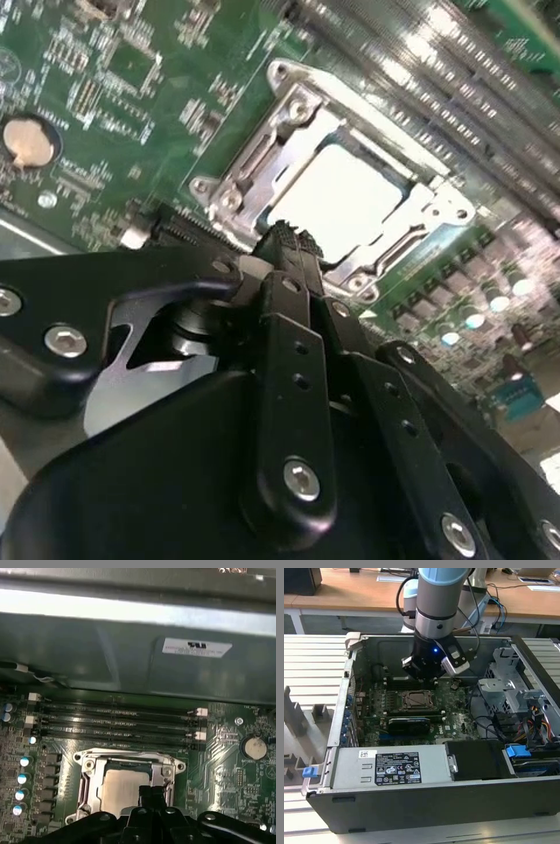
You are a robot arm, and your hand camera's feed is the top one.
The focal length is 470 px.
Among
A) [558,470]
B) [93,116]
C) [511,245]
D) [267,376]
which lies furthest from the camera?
[558,470]

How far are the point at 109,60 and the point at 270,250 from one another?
0.093m

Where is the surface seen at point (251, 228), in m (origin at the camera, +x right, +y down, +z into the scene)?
(-0.012, -0.022, 0.196)

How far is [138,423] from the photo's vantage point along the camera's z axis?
67 mm

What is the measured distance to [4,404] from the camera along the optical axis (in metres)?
0.066

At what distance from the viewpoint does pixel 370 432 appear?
84 mm

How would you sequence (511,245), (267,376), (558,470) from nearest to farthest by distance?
(267,376) → (511,245) → (558,470)

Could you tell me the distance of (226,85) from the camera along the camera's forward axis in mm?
167

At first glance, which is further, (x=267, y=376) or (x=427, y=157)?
(x=427, y=157)

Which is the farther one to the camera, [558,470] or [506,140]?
[558,470]

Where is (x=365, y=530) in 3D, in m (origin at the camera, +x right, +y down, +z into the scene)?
(0.012, 0.036, 0.068)

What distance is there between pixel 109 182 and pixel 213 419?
148 mm

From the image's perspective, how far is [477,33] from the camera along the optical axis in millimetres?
152

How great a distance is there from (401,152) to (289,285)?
0.280 ft

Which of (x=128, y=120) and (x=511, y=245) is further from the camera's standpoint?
(x=511, y=245)

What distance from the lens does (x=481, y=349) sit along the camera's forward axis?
24.4 centimetres

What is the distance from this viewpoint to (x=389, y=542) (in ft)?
0.222

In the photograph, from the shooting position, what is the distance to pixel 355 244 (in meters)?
0.199

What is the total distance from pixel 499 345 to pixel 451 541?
7.74 inches

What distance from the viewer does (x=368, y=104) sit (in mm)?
168

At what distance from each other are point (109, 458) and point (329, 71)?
0.483 feet

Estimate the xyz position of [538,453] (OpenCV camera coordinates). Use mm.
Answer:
(130, 88, 240)

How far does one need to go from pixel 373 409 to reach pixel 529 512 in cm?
3.2
